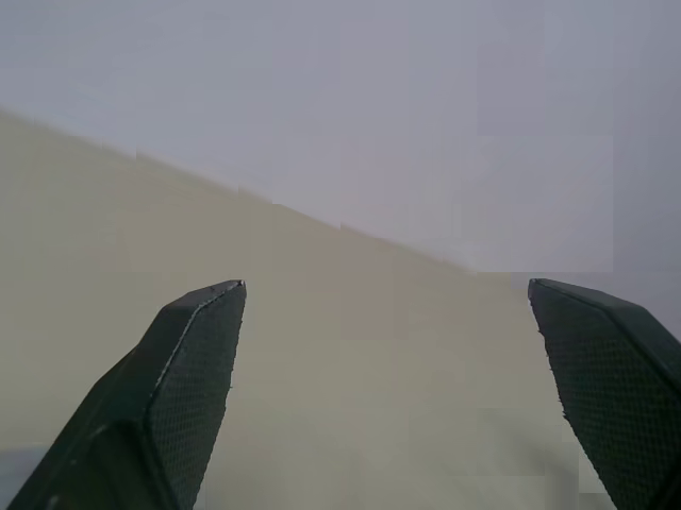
Q1. 100 mm — is pixel (607, 461) closer than that to the camera?
A1. yes

Q2. Give the depth of pixel (187, 300) relative to the camera. Roughly is fine.
A2. About 78 mm.

Q3. What is the depth value of pixel (126, 364)? Roughly is fine.
A3. Pixel (126, 364) sits about 62 mm away.

Q4. Which is at a greater distance from the camera, pixel (552, 333) or pixel (189, 374)?
A4. Pixel (552, 333), I'd say.

Q5. Distance of pixel (563, 363) from the lens? Roughly is fine.
A5. Close to 87 mm.

Q6. how far apart pixel (586, 441) and pixel (126, 364)
Roughly is fine.
A6. My estimate is 82 mm.

Q7. distance camera pixel (586, 441)
Roughly is fine.
A7. 78 mm from the camera.

